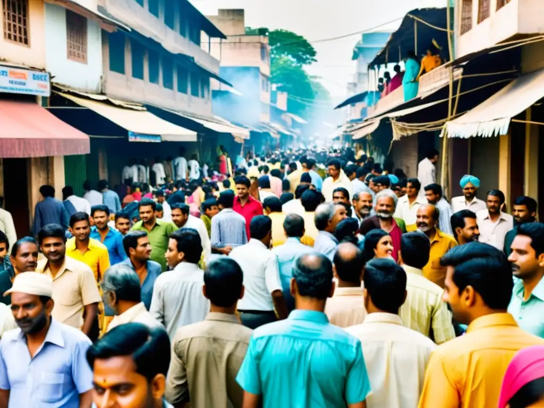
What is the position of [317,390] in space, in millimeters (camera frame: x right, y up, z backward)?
(200, -812, -2793)

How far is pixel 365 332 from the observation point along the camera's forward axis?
3.08 metres

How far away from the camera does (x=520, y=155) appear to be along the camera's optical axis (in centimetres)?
1084

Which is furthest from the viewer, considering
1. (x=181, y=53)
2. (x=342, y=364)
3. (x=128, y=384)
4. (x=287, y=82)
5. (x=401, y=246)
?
(x=287, y=82)

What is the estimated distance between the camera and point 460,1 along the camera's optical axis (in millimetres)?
13789

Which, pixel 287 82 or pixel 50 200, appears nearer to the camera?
pixel 50 200

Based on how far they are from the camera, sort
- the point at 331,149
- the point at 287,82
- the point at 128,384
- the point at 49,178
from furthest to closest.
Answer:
the point at 287,82 → the point at 331,149 → the point at 49,178 → the point at 128,384

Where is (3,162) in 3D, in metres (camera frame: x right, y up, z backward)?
(-4.85, 0.74, -11.59)

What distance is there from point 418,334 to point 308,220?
4.09 metres

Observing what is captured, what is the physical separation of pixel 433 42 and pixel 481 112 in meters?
7.53

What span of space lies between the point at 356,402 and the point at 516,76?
8.89m

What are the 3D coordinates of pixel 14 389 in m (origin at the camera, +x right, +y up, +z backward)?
(-1.26, -0.91, -3.13)

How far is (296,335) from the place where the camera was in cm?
284

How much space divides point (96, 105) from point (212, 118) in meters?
18.9

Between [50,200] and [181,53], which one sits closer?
[50,200]

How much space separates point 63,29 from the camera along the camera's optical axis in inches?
512

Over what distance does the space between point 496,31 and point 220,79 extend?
19867 millimetres

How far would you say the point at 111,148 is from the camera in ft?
57.0

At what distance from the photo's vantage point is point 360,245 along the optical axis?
220 inches

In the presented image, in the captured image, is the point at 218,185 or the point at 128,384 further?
the point at 218,185

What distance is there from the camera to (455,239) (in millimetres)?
5875

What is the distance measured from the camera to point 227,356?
332cm

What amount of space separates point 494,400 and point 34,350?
2.14 meters
